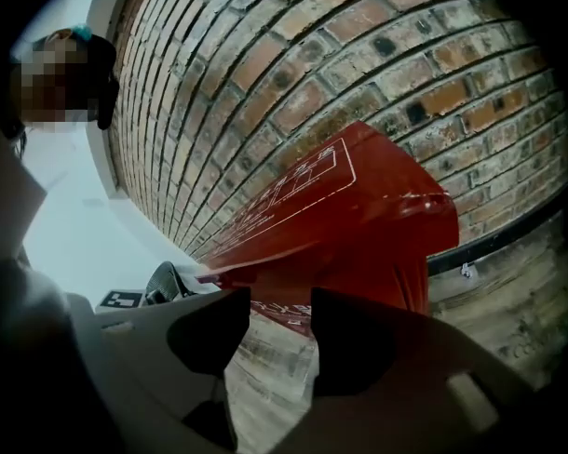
In the real scene, the surface at column 246, row 140 and the surface at column 337, row 110 are separated by eight inches, point to point.
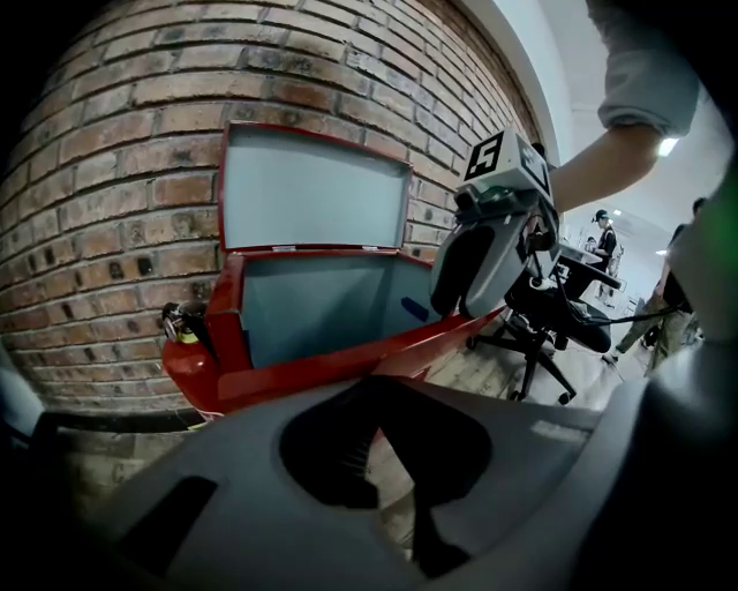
In the real scene, the box seen at column 232, row 324 and the lid seen at column 313, row 186 are separated by eleven inches, point to point.
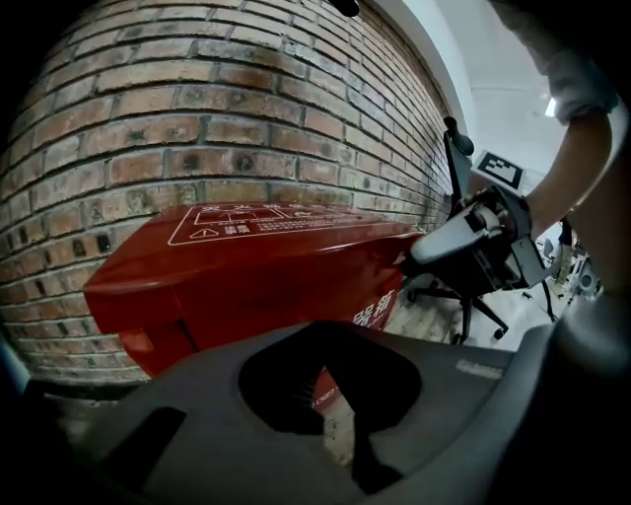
In the real scene, the surface at column 417, row 321 and the surface at column 384, row 171 are separated by thirty-one inches, point to point.
